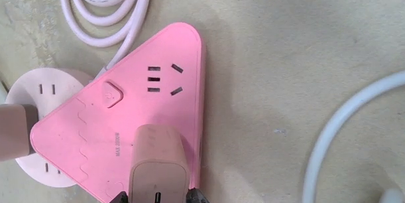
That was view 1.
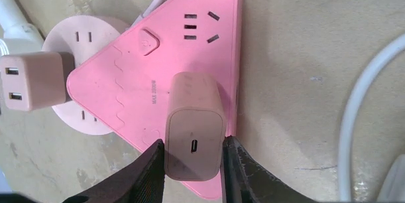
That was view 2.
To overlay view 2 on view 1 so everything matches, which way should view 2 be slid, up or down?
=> down
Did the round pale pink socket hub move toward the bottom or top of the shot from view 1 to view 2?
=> top
